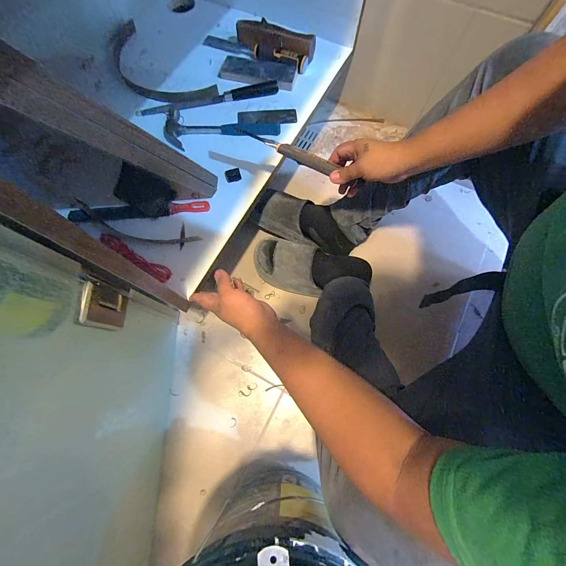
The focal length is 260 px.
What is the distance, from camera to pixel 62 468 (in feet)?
1.871

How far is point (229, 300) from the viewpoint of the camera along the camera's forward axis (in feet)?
1.268

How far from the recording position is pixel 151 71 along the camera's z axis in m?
0.667

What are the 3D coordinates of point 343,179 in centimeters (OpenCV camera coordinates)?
(10.4, -17.7, 45.1)

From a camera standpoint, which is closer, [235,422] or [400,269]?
[235,422]

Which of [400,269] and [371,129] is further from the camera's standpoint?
[371,129]

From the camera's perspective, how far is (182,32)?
765mm

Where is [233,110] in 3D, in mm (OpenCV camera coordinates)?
(-115, -401, 613)

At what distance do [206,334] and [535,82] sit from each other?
2.212ft

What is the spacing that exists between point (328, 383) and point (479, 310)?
0.520 meters

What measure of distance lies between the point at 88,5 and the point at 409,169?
85.9cm

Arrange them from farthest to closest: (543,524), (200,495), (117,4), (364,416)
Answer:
(117,4)
(200,495)
(364,416)
(543,524)

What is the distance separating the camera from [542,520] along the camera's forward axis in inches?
5.66

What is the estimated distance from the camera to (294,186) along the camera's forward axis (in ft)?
2.430

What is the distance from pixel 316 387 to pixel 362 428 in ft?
0.204

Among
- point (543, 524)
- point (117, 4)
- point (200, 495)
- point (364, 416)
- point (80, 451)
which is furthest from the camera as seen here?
point (117, 4)

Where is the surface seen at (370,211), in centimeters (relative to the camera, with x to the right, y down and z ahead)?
(18.6, -15.3, 56.1)

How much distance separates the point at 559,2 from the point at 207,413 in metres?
0.935

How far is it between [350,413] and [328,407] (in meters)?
0.023

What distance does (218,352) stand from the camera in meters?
0.619

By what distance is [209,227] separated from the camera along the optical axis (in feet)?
1.722

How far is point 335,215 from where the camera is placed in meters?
0.588

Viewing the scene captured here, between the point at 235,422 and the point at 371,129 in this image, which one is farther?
the point at 371,129
